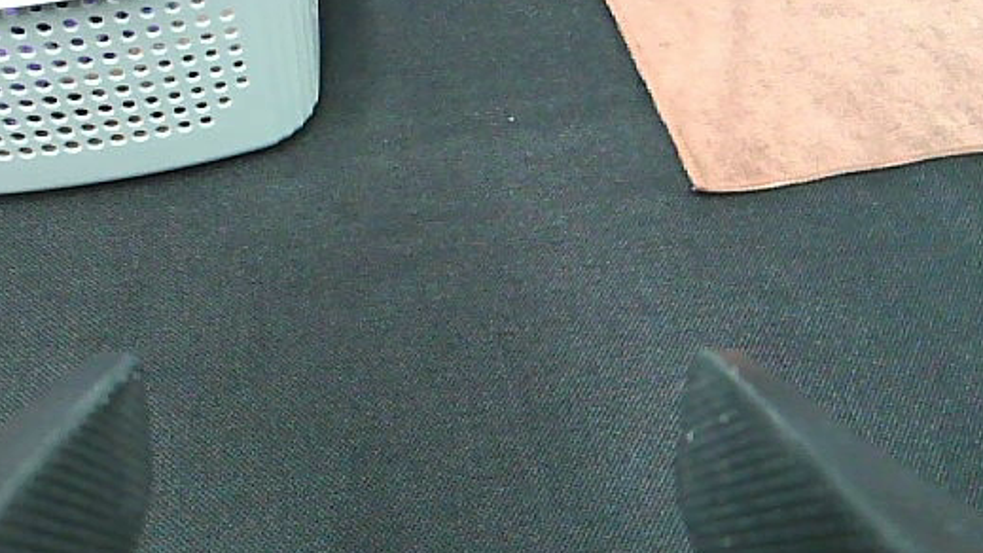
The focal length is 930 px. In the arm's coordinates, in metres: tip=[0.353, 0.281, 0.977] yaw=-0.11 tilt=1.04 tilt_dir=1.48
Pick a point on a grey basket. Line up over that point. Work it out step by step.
Grey basket: pixel (188, 10)
Where the gripper would land: below the picture
Gap right in the picture ≈ -0.094 m
Gap up in the picture ≈ 0.248 m
Picture right, in the arm's axes = (cos(yaw), sin(yaw)) = (cos(-0.11), sin(-0.11)) = (0.994, -0.110)
Picture up, in the arm's axes = (-sin(yaw), cos(yaw)) = (0.110, 0.994)
Move = gap right × picture right + gap up × picture up = -0.094 × (0.994, -0.110) + 0.248 × (0.110, 0.994) = (-0.066, 0.257) m
Target = tip + move = (0.353, 0.281) + (-0.066, 0.257) = (0.287, 0.538) m
Length of the move = √((-0.066)² + 0.257²) = 0.265 m
Lined up to begin with (within 0.02 m)? 0.265 ≥ 0.02, so no
